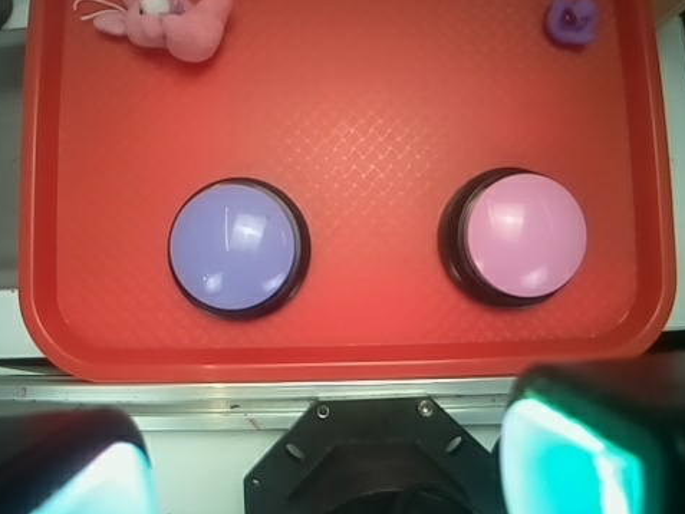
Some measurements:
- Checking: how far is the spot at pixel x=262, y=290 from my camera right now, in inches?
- 10.4 in
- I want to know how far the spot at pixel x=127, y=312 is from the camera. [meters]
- 0.288 m
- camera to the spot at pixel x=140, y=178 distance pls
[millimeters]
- 296 mm
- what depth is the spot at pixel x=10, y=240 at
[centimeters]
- 34.3 cm
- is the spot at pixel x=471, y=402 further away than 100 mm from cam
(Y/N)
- Y
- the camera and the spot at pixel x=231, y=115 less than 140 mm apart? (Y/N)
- N
